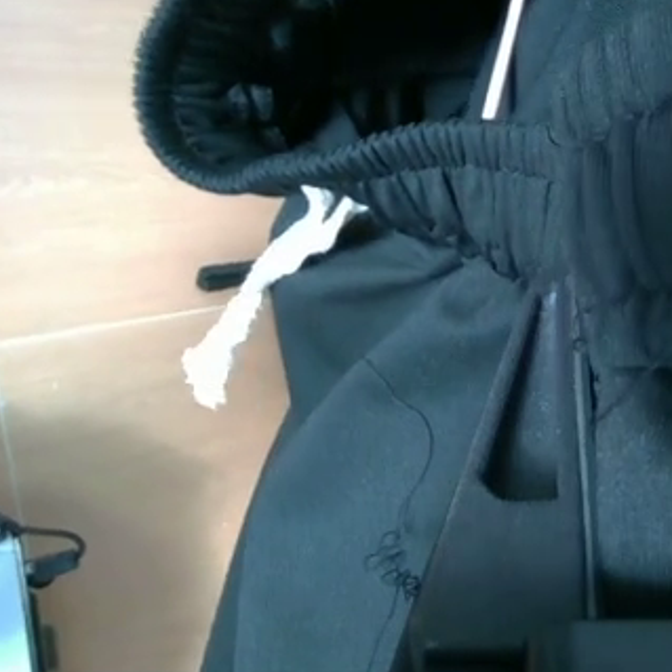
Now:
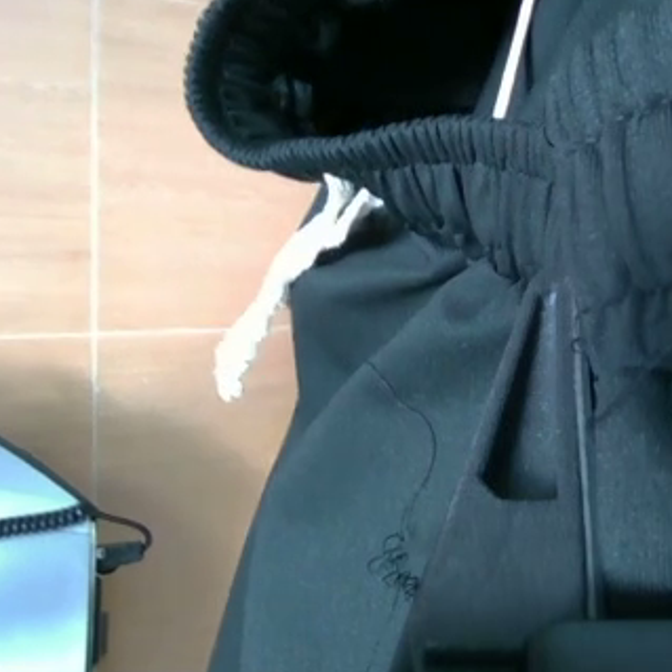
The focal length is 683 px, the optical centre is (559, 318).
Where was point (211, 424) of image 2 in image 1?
[136, 422]
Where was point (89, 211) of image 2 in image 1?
out of view
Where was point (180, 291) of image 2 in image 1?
[77, 288]
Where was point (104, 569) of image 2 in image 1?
[37, 583]
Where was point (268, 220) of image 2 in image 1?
[162, 200]
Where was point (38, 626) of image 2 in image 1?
out of view
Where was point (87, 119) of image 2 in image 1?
out of view
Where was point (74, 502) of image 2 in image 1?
out of view
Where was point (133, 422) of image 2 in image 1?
[48, 430]
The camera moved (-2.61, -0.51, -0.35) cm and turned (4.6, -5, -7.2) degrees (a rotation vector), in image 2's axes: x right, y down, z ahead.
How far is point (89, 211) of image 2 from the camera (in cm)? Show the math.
Same point in image 1: out of view, so can't triangulate
Depth: about 116.0 cm
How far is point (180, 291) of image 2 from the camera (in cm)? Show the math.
Same point in image 1: (77, 288)
Lens distortion: too large to triangulate
Depth: about 118.5 cm
